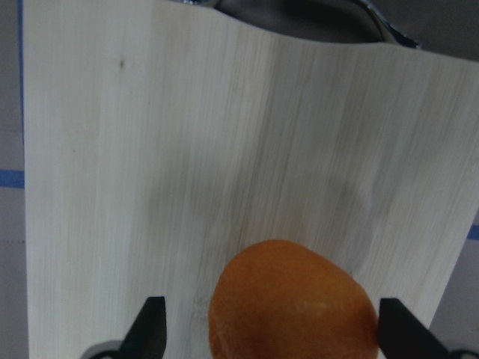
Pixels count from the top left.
Prompt: The orange at [285, 303] stays where it is. Does the cutting board at [193, 134] need to be moved left or right to reach it?
Response: right

Prompt: If the orange at [285, 303] is your reference, is the cutting board at [193, 134] up or down in this image?
Response: up

